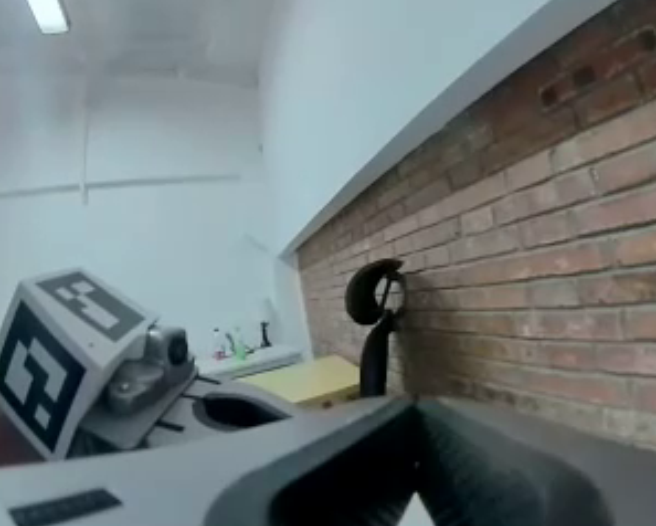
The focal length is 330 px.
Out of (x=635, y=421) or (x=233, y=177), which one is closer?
(x=635, y=421)

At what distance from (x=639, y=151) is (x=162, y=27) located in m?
2.716

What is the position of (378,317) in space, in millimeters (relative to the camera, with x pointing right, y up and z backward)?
(118, -131, -797)

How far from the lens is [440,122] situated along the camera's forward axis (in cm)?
63.4

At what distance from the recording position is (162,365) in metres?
0.196

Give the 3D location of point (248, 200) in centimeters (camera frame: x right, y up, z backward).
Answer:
(-57.1, 43.7, -243.1)

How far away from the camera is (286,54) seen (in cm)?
163.0

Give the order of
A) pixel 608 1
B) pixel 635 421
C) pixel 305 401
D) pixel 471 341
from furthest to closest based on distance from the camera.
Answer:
pixel 305 401 → pixel 471 341 → pixel 635 421 → pixel 608 1

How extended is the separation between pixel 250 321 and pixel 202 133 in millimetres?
1366

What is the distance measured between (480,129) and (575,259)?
33.5cm

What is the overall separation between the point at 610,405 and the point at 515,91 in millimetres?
577

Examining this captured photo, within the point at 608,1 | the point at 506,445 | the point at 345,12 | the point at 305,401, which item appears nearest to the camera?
the point at 506,445

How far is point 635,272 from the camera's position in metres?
0.333

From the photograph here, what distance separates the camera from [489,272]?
2.072ft

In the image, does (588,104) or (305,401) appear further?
(305,401)

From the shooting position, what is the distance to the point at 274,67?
6.257 feet

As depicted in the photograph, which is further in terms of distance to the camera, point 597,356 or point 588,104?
point 597,356

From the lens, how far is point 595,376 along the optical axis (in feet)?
1.343

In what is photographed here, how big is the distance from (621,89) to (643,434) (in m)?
0.526

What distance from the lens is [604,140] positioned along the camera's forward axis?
34.9 centimetres

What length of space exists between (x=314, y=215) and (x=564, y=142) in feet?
3.356

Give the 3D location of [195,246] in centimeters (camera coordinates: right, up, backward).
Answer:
(-88.2, 10.2, -228.7)

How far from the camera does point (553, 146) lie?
1.439 ft
